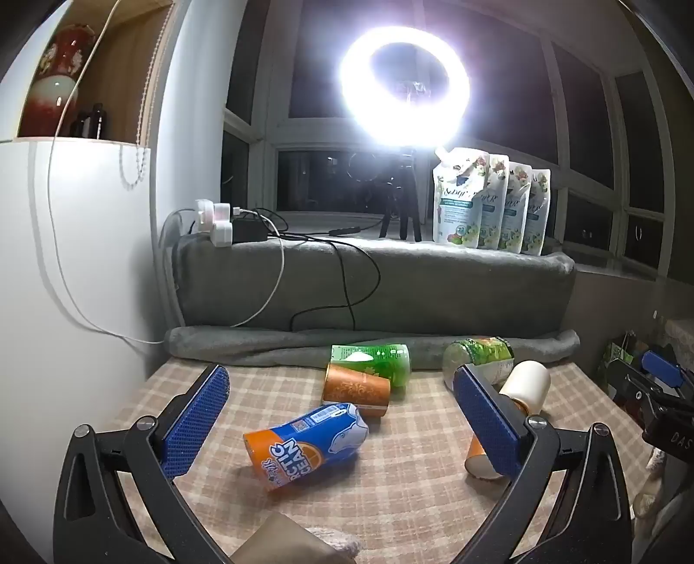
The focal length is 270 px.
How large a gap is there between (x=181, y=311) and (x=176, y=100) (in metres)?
0.441

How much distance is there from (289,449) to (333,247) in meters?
0.300

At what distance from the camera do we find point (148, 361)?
1.306 feet

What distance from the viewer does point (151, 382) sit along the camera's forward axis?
33.2 centimetres

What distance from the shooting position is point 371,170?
3.594 feet

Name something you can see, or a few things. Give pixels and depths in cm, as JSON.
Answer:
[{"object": "blue-and-orange printed cup", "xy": [305, 448], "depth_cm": 21.4}]

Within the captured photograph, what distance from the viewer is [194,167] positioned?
51.3 cm

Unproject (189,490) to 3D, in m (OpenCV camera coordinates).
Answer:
(-0.156, 0.207, 0.180)

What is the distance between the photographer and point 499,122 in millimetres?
972

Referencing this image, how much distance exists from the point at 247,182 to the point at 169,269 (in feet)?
2.403

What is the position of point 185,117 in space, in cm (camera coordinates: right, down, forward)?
(-34.4, -37.7, 42.3)

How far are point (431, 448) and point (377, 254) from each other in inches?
11.52

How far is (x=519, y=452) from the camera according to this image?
53 mm

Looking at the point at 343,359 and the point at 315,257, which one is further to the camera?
the point at 315,257

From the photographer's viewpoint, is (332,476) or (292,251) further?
(292,251)

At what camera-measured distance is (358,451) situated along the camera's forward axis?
268mm

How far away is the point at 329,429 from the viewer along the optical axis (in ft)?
0.768

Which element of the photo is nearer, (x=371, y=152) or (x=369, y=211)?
(x=371, y=152)
